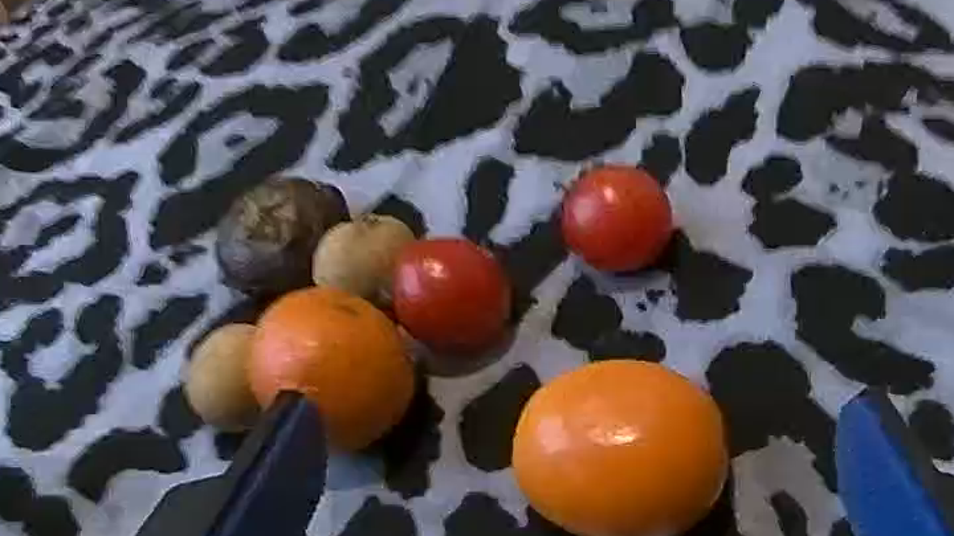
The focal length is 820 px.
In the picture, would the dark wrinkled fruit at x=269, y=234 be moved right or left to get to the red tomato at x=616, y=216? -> Right
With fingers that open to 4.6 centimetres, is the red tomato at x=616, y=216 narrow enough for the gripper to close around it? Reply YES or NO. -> YES
